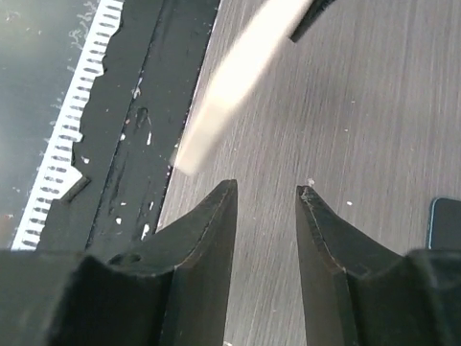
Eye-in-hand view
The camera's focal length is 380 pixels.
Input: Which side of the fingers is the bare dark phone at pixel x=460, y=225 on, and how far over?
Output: right 206 millimeters
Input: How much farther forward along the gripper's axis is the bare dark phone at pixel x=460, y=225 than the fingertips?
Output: 114 millimeters
